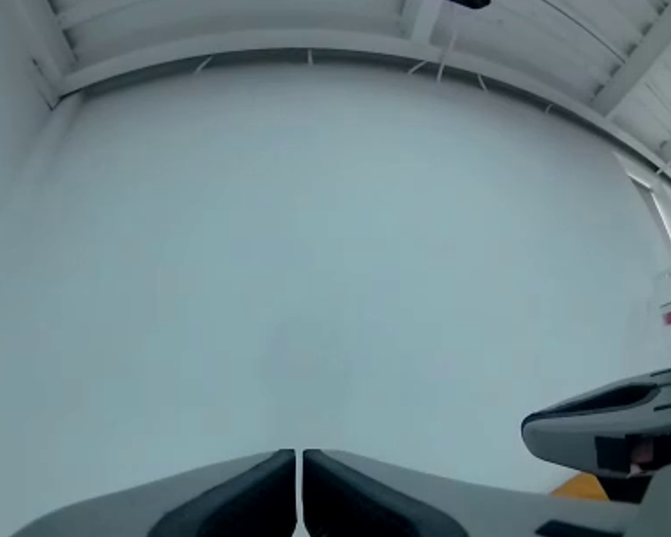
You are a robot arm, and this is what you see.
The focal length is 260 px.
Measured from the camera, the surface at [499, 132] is 127.5cm away.
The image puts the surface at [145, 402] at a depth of 45.4cm.
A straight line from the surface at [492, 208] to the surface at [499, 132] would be 63.4cm long.
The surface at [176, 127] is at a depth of 88.5cm.
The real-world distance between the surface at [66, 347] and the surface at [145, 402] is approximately 28.9cm.
